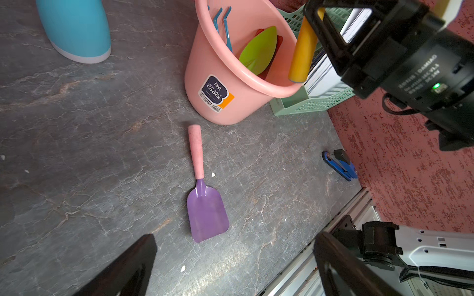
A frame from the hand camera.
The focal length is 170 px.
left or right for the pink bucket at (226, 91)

left

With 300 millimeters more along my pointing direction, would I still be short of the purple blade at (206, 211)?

No.

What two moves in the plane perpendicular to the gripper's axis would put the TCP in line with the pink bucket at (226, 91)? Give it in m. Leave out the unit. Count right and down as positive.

-0.015, -0.039

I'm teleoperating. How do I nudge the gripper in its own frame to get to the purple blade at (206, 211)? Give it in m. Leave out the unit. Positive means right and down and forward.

-0.054, 0.155, 0.167

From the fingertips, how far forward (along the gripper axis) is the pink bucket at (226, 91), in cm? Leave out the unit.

22.4

